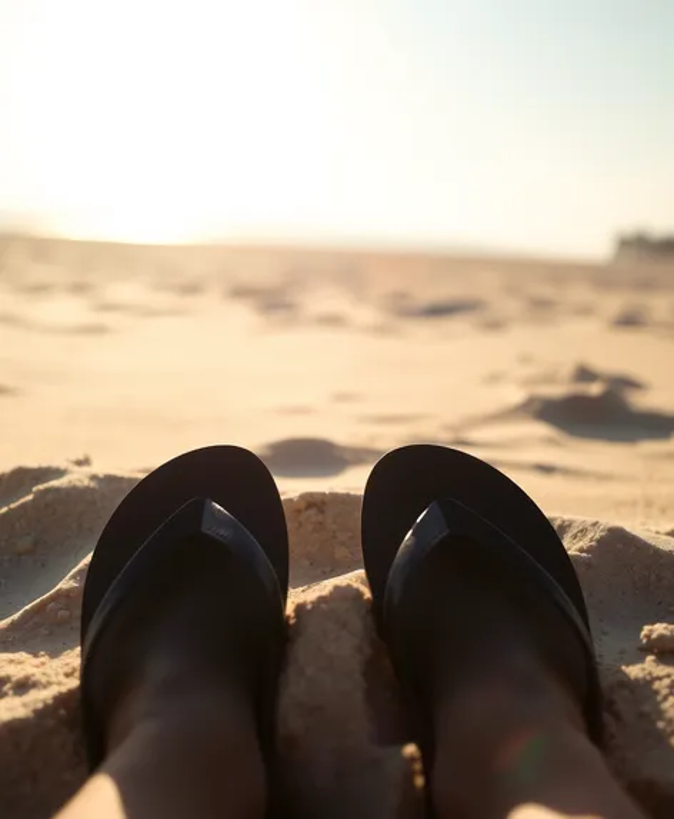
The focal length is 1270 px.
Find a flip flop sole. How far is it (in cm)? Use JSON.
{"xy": [467, 488], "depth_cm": 60.4}
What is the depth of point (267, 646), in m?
0.536
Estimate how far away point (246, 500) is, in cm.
60.8
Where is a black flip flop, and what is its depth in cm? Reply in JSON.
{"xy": [479, 539], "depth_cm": 55.8}
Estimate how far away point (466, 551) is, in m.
0.555
